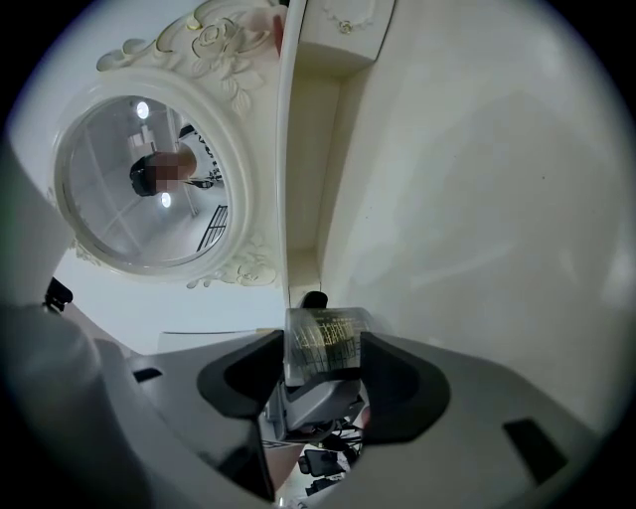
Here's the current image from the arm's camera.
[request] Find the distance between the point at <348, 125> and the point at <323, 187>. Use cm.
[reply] 13.1 cm
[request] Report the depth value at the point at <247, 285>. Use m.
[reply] 0.469 m
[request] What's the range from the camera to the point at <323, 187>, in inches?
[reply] 11.2 in
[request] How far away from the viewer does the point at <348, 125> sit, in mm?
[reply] 161 mm
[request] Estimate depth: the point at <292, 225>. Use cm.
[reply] 34.1 cm
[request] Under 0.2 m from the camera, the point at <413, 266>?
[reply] yes
